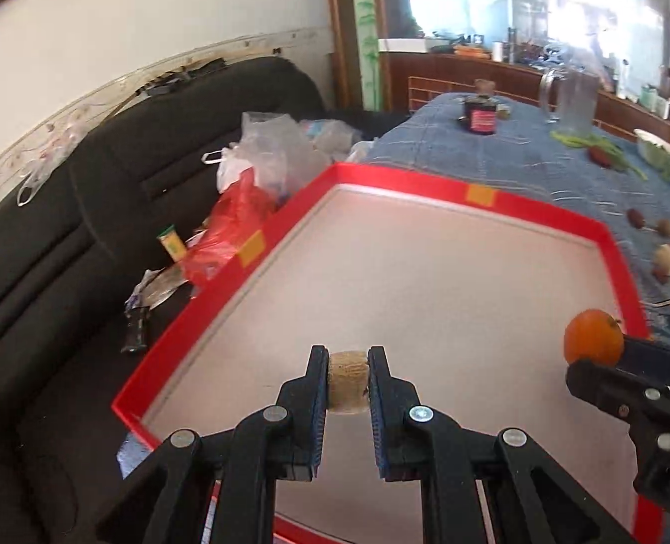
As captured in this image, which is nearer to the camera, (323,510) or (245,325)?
(323,510)

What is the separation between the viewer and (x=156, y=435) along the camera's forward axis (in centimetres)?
11.8

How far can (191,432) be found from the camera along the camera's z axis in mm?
70

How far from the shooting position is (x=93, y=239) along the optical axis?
660 mm

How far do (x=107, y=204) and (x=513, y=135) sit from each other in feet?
3.158

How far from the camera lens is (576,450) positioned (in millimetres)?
98

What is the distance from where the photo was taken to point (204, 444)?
2.80 inches

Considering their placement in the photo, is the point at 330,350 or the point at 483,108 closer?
the point at 330,350

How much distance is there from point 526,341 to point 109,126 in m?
1.051

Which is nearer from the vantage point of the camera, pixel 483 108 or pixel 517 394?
pixel 517 394

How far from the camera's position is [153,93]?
30.64 inches

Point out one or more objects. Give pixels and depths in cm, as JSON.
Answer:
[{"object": "pale chunk", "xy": [348, 383], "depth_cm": 10.7}]

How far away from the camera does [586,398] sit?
90 millimetres

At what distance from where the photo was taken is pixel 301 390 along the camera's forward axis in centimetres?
9.2

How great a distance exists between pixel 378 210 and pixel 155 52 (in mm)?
1170

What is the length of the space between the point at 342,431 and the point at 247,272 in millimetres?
113

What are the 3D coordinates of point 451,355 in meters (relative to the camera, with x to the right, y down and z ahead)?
(0.061, 0.044, 0.150)

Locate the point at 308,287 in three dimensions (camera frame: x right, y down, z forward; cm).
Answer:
(-1.7, 1.0, 19.2)
